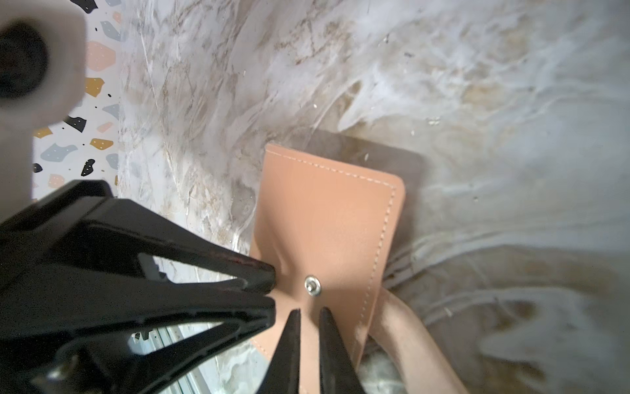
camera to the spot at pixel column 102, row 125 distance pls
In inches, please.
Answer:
Close to 21.0 in.
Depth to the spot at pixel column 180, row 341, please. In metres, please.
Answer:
Its depth is about 0.096 m.
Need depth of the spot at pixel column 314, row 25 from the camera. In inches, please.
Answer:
The spot at pixel column 314, row 25 sits about 4.5 in away.
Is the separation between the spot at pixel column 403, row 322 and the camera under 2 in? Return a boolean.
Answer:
False
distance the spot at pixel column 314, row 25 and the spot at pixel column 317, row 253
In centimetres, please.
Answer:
Around 10.8 cm, point to point.
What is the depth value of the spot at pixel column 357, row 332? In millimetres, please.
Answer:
Looks like 86 mm.
